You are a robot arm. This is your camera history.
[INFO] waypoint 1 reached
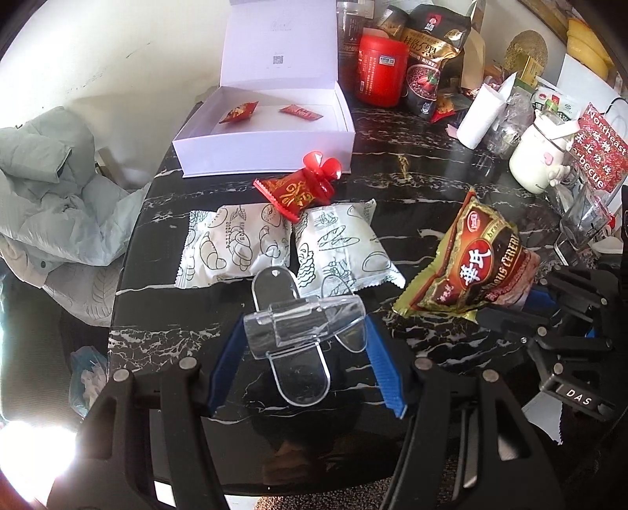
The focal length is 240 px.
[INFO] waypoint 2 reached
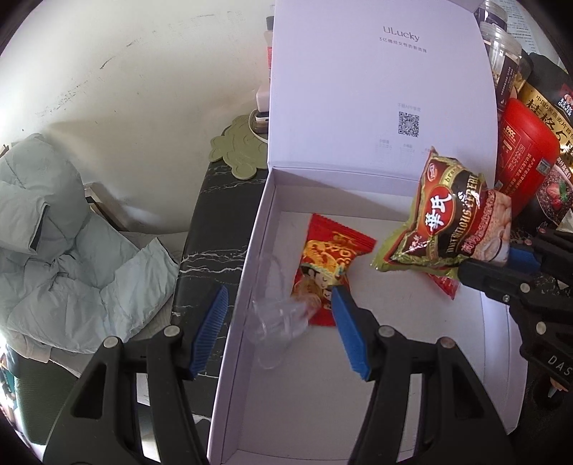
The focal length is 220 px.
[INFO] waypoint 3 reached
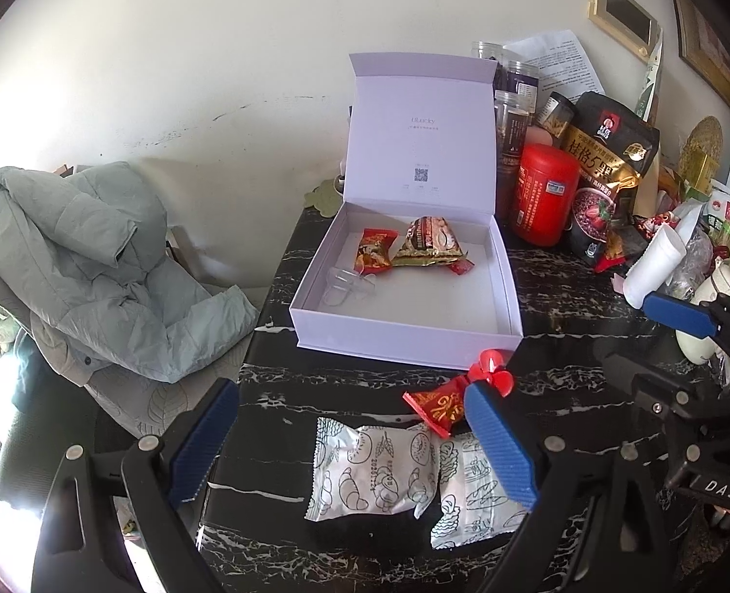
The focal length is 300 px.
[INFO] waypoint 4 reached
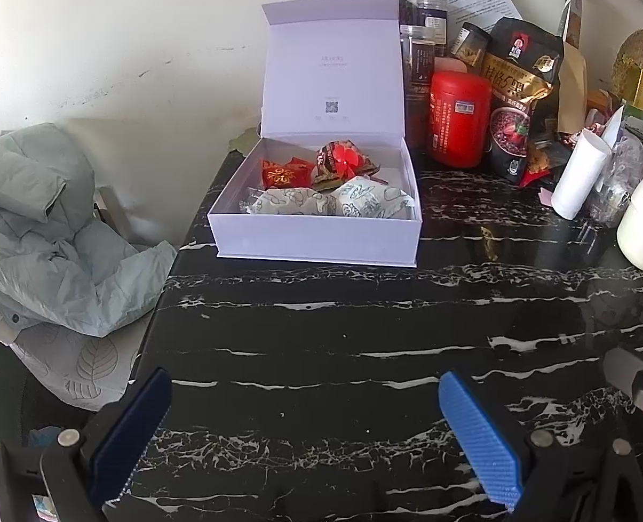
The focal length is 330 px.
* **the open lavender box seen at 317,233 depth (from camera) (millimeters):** 332
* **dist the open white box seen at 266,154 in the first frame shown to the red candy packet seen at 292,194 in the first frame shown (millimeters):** 92
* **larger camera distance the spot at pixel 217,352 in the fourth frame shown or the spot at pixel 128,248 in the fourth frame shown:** spot at pixel 128,248 in the fourth frame shown
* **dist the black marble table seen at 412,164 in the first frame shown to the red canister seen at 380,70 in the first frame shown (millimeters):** 229
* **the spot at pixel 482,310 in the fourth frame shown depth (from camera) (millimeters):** 296
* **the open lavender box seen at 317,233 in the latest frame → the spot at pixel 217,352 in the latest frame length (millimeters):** 152
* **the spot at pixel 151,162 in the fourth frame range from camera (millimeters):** 738
